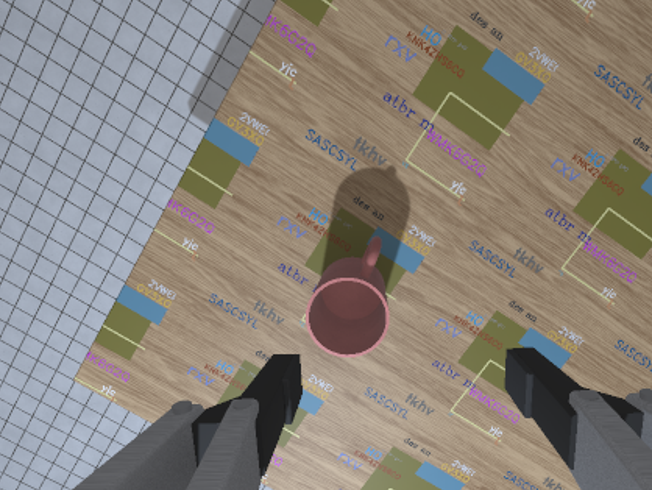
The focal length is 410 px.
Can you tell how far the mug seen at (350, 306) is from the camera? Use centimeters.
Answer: 48.5
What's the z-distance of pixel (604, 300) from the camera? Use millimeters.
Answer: 455
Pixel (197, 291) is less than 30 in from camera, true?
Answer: Yes.
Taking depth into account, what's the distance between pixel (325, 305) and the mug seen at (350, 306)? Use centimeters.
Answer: 3.0
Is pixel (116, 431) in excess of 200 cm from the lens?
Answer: No.
